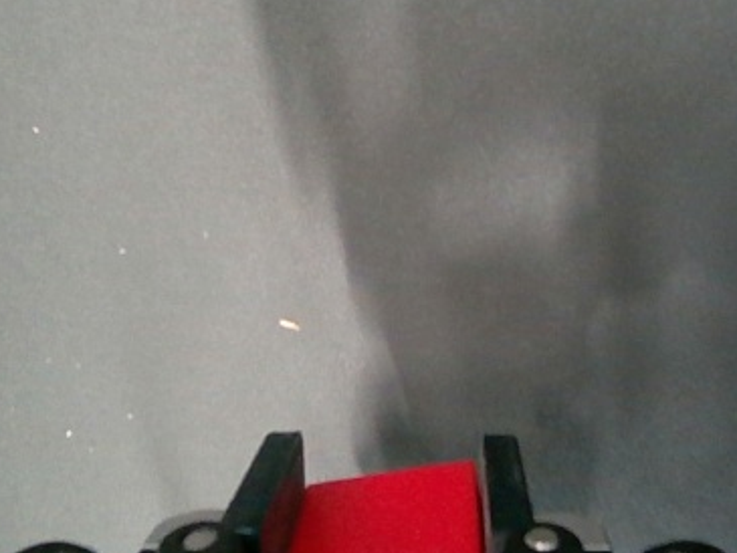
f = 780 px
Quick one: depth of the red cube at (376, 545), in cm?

About 13.7 cm from the camera.

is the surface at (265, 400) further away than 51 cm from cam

No

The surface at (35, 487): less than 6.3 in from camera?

No

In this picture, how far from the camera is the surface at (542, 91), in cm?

It's 15.2 cm away.

